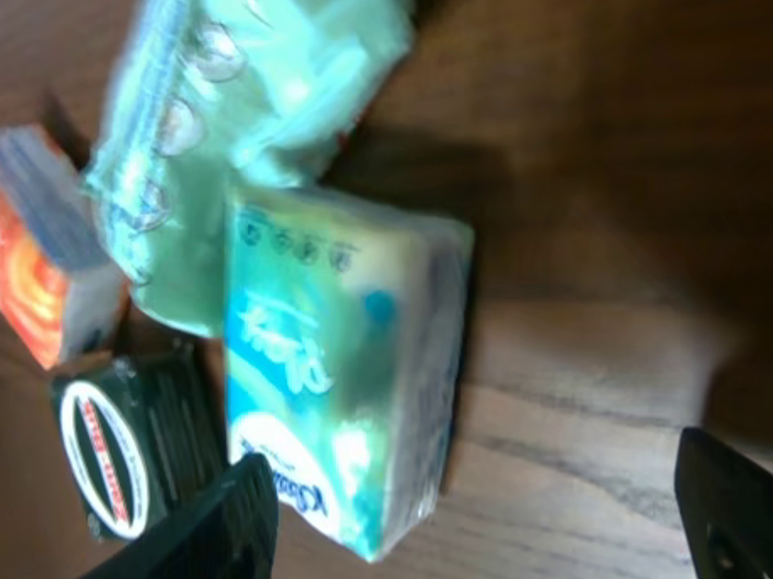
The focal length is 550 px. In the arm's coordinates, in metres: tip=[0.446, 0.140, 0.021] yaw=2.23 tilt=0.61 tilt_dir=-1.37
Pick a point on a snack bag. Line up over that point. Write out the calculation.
Snack bag: pixel (46, 272)
Spot straight below the gripper: (532, 427)
Offset right in the picture ~ -0.154 m
Offset up in the picture ~ 0.025 m
Picture right, in the arm's axes = (cos(yaw), sin(yaw)) = (cos(2.23), sin(2.23)) = (-0.612, 0.790)
Picture up, in the arm's axes = (-sin(yaw), cos(yaw)) = (-0.790, -0.612)
Move = offset right * picture right + offset up * picture up = -0.154 * (-0.612, 0.790) + 0.025 * (-0.790, -0.612) = (0.074, -0.137) m
New position = tip + move = (0.446, 0.140) + (0.074, -0.137) = (0.520, 0.003) m
Length of the move = sqrt(0.074**2 + (-0.137)**2) = 0.156 m
Lined up before moving (within 0.02 m)? 0.156 >= 0.02, so no
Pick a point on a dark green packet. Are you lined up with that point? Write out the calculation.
Dark green packet: pixel (144, 443)
Spot straight below the gripper: (532, 427)
Offset right in the picture ~ -0.119 m
Offset up in the picture ~ -0.027 m
Picture right, in the arm's axes = (cos(yaw), sin(yaw)) = (cos(2.23), sin(2.23)) = (-0.612, 0.790)
Picture up, in the arm's axes = (-sin(yaw), cos(yaw)) = (-0.790, -0.612)
Move = offset right * picture right + offset up * picture up = -0.119 * (-0.612, 0.790) + (-0.027) * (-0.790, -0.612) = (0.094, -0.077) m
New position = tip + move = (0.446, 0.140) + (0.094, -0.077) = (0.540, 0.063) m
Length of the move = sqrt(0.094**2 + (-0.077)**2) = 0.122 m
Lined up (within 0.02 m)? 0.122 >= 0.02, so no
